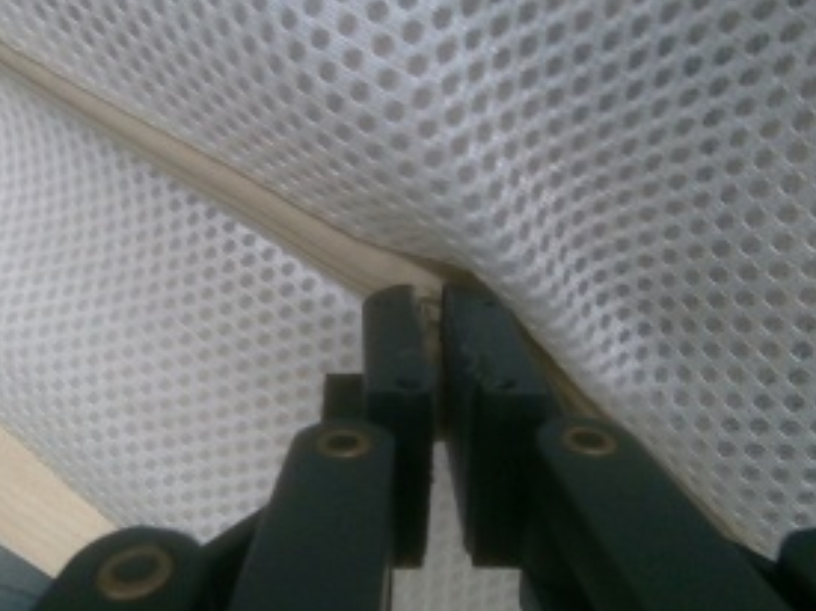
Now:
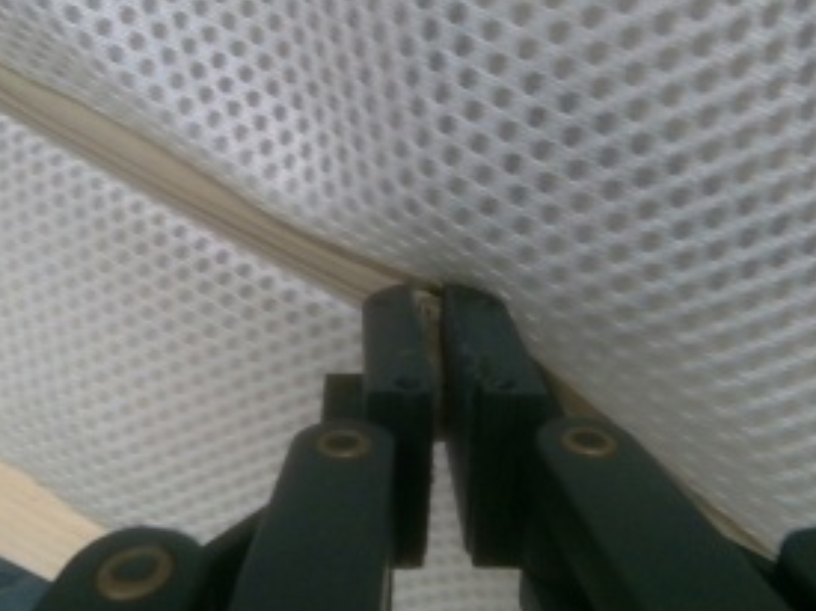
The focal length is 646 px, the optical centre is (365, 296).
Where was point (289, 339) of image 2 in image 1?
hidden
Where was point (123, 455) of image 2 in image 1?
hidden
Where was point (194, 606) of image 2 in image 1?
on the gripper
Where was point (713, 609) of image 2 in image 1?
on the gripper
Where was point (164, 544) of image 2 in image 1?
on the gripper
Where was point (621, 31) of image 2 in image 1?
out of view
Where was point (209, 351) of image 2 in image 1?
hidden
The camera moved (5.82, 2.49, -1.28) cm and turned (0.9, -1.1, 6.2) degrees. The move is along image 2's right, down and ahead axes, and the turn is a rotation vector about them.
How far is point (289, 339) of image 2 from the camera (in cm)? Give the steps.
Same point in image 1: hidden, so can't triangulate
Estimated depth ≈ 11.7 cm
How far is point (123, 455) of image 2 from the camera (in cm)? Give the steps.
Same point in image 1: hidden, so can't triangulate
Estimated depth ≈ 15.3 cm
